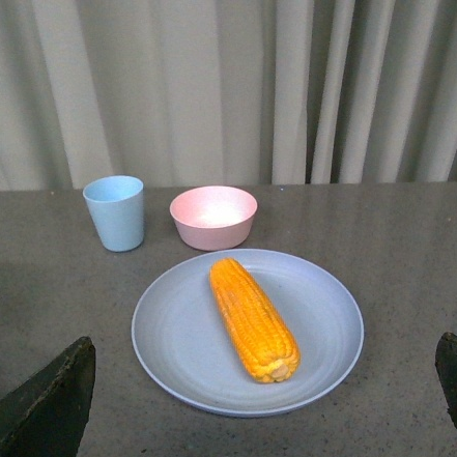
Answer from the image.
As seen in the photo, which lies farther from the camera: the plate or the pale blue cup? Return JSON.
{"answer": "pale blue cup"}
Do you know how wide the pale blue cup is? [metres] A rough figure will do. Return JSON.
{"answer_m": 0.07}
How broad is the corn? [metres] A rough figure will do. Return JSON.
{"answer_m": 0.05}
how long the pale blue cup in real life
[metres] A rough figure will do. Return JSON.
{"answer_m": 0.10}
